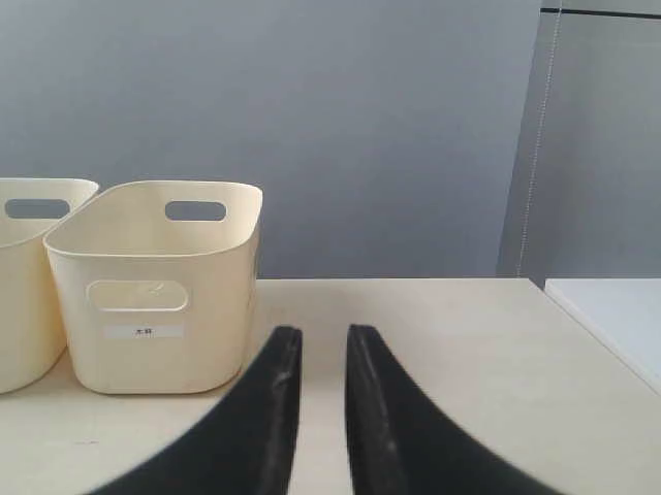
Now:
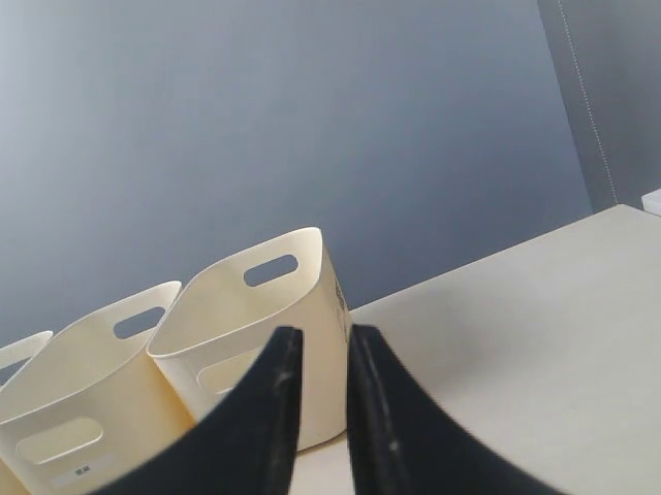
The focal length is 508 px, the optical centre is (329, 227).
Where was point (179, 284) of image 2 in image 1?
[95, 186]
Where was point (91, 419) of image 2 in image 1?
out of view
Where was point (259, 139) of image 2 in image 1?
[231, 79]
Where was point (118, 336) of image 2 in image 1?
[8, 213]
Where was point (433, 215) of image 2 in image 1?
[363, 221]
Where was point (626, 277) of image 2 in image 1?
[511, 343]
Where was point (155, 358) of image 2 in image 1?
[50, 251]
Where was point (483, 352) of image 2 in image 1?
hidden
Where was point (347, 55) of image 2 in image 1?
[349, 38]
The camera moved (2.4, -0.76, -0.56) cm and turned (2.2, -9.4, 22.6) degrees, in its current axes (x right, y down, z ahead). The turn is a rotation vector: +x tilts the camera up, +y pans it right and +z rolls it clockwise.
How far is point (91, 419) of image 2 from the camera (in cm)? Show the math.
Match in image 1: out of view, so can't triangulate
Depth by eye ≈ 45.8 cm
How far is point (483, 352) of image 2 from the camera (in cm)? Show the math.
Match in image 1: hidden, so can't triangulate
Depth by eye ≈ 51.0 cm
